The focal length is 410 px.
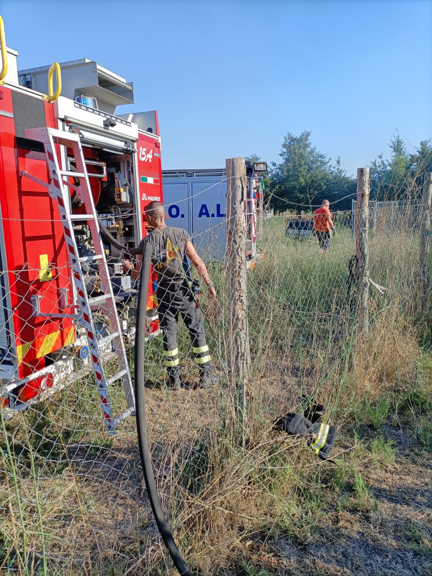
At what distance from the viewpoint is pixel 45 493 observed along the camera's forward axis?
263 cm

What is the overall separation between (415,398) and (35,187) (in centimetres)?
390

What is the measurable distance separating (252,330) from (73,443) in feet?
5.72

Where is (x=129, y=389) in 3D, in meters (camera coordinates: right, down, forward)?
(-0.77, 0.90, 3.67)

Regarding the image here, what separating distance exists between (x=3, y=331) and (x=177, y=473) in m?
1.87

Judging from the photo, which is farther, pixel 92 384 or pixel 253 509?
pixel 92 384

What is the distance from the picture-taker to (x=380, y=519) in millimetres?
2504

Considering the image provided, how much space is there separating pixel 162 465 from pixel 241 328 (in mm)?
937

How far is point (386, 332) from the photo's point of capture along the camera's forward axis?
14.3 feet

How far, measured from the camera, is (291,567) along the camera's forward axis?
2143mm

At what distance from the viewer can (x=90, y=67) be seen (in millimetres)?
4699

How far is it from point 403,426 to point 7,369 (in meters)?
3.35

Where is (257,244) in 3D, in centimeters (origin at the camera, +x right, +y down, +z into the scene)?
(41, -42, 398)

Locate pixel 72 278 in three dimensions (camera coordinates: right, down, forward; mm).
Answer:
(-1251, -86, 3590)

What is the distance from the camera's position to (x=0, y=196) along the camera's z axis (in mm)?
3184

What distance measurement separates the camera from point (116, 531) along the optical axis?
2.32 meters

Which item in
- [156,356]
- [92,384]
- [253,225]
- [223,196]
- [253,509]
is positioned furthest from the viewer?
[223,196]

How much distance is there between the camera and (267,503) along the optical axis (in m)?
2.50

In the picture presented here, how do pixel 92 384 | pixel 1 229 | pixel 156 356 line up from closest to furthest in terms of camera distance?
pixel 1 229, pixel 92 384, pixel 156 356

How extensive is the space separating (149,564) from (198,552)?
254 millimetres

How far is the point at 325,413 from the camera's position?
329 cm

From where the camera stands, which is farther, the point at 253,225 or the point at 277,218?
the point at 253,225
